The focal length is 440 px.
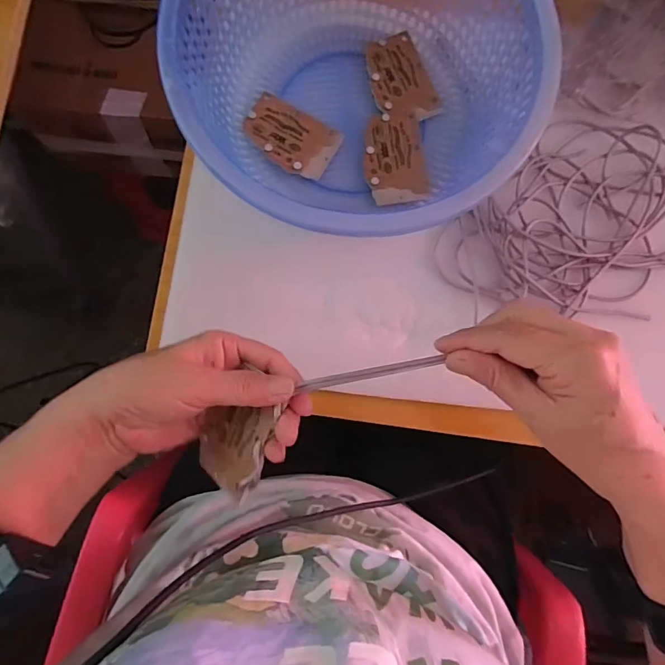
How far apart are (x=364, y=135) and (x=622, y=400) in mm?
323

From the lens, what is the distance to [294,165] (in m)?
0.420

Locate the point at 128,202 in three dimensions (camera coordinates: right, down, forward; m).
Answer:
(-0.394, -0.251, 0.859)

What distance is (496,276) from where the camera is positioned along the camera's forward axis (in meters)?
0.416

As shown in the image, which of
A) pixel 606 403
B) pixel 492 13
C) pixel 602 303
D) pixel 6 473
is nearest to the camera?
pixel 606 403

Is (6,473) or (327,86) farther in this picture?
(327,86)

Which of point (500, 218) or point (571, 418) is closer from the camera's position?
point (571, 418)

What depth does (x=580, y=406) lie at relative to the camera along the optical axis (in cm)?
23.7

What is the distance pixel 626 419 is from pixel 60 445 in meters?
0.314

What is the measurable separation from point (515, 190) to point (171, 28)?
1.053 ft

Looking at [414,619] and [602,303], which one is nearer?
[414,619]

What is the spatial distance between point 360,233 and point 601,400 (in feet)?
0.641

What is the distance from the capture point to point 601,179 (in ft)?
1.416

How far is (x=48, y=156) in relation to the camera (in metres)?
0.703

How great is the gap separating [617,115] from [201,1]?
1.298 feet

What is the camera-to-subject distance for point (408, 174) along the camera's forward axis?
1.382 ft

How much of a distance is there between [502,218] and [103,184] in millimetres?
709

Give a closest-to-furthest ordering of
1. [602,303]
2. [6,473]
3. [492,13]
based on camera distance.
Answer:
[6,473] < [492,13] < [602,303]

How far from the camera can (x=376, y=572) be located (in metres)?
0.313

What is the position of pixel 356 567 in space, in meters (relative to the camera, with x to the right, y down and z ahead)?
(0.017, 0.163, 0.309)

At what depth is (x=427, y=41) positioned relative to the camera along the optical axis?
0.440 meters

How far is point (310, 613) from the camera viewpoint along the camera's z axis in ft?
0.787

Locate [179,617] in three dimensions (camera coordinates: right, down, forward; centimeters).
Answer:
(-7.9, 14.8, 23.0)
